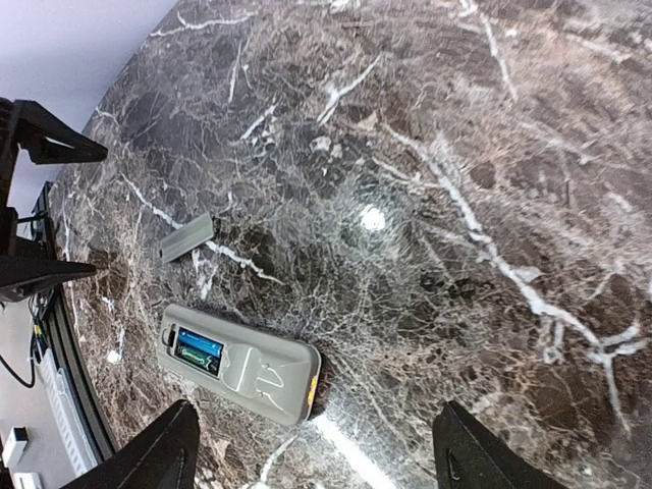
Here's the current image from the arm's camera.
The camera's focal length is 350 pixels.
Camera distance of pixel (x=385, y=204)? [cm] Somewhere near 20.1 cm.
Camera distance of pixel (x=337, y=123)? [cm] Somewhere near 23.4 cm.
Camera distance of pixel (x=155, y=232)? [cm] Somewhere near 30.1 cm.
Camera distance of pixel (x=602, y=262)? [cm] Somewhere near 13.5 cm.
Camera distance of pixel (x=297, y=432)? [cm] Somewhere near 18.9 cm.
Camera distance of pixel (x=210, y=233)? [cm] Somewhere near 25.9 cm.
